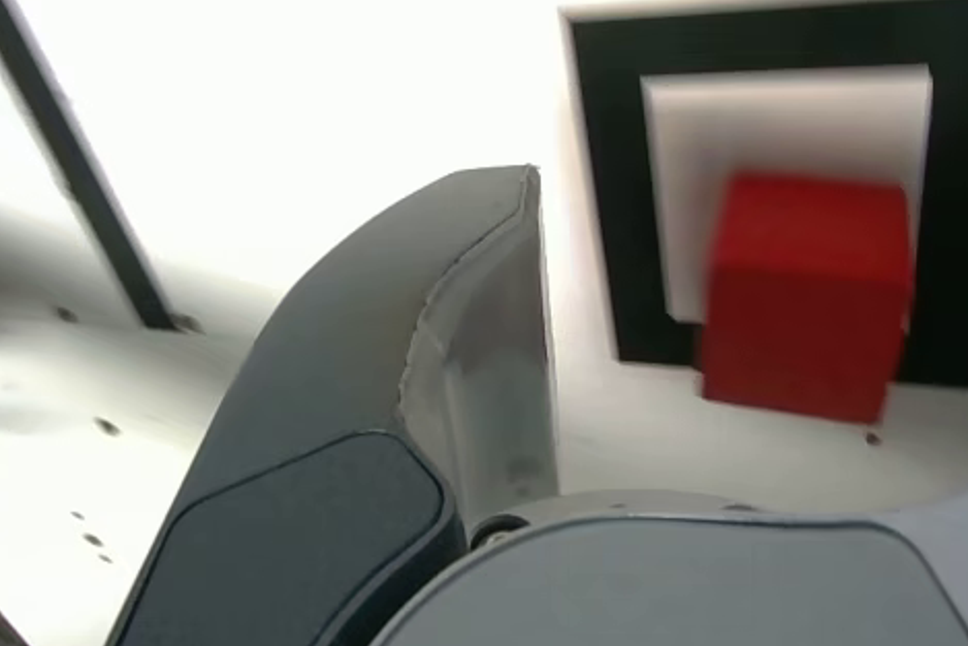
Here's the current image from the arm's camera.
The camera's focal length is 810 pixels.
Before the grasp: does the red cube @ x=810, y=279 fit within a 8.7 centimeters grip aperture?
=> Yep
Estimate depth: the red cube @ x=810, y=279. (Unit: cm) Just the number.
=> 17
